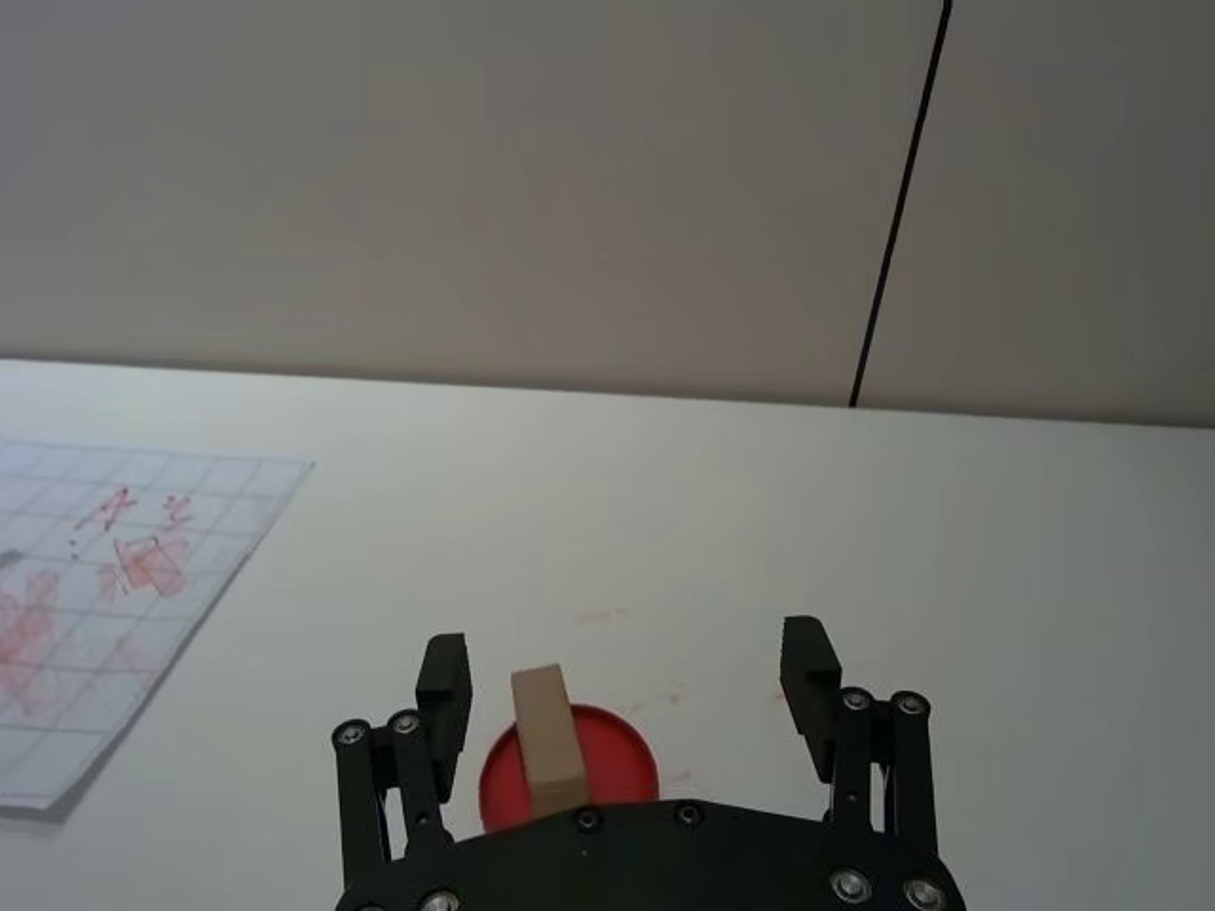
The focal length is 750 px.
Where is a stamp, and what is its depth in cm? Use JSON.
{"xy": [545, 722], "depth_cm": 24.8}
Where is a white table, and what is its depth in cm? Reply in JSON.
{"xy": [988, 572], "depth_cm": 36.7}
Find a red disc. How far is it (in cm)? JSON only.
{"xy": [612, 758], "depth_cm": 27.2}
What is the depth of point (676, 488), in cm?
40.7
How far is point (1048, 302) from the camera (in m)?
0.435
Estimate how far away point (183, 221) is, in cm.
43.6
